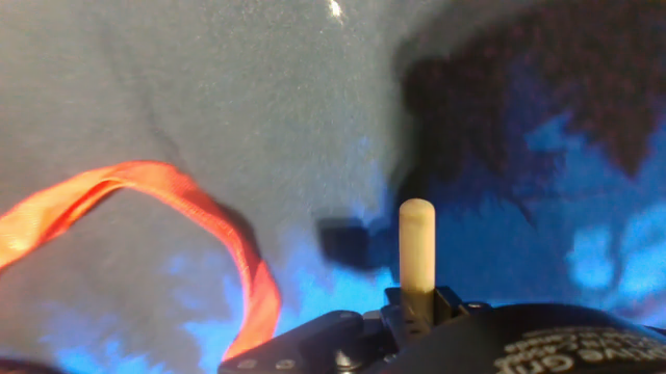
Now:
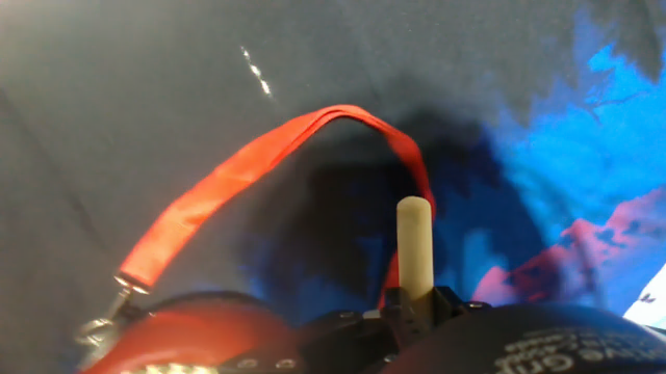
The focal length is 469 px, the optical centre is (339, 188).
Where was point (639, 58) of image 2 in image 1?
[609, 132]
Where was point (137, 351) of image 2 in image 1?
out of view
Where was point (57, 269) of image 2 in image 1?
out of view
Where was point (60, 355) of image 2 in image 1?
out of view
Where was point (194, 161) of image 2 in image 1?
out of view
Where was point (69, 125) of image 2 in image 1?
out of view
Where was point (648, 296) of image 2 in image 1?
out of view
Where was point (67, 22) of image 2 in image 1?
out of view
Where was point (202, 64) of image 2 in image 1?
out of view
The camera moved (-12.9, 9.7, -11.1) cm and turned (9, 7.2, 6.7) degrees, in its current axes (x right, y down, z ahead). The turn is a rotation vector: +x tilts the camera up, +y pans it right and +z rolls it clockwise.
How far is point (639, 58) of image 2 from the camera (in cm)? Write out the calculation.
In image 1: (609, 132)
Lens distortion: small
Without the rotation = (609, 132) rotated by (-9, -7.2, -6.7) degrees = (530, 181)
Parallax in y = 181 - 58 = 123 px
Pixels from centre = 181 - 188 = -7 px
Depth = (focal length * move down - pixels from centre * move ahead) / parallax = (469 * 9.7 - (-7) * (-11.1)) / 123 = (4549.3 - 77.7) / 123 = 4471.6 / 123 = 36.4 cm
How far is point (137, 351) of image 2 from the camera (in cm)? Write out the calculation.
In image 1: out of view, so can't triangulate
Depth: about 27.3 cm
